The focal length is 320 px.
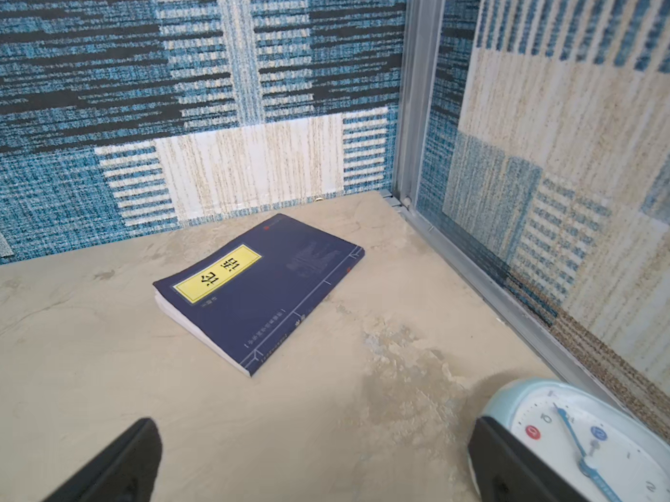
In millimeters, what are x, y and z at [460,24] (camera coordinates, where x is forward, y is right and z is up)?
(383, 141, 240)

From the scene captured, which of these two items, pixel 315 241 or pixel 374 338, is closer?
pixel 374 338

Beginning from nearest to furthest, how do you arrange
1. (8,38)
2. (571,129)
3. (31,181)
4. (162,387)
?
(162,387), (571,129), (8,38), (31,181)

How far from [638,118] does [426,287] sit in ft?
0.661

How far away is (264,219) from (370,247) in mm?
165

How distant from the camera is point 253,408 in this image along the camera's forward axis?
0.798ft

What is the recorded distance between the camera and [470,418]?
0.786ft

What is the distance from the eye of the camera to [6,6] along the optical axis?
0.995 feet

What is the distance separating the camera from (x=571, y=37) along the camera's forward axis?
27.4 centimetres

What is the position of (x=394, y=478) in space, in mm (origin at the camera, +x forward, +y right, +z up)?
(208, 38, -136)

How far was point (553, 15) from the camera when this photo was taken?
28.4 centimetres

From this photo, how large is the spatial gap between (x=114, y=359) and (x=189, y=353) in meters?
0.067

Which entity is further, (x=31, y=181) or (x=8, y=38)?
(x=31, y=181)

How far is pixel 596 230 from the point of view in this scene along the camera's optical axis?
0.284 meters

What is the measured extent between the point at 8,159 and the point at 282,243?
0.335m

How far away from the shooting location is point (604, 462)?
0.596 feet

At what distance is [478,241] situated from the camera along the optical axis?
0.416 m
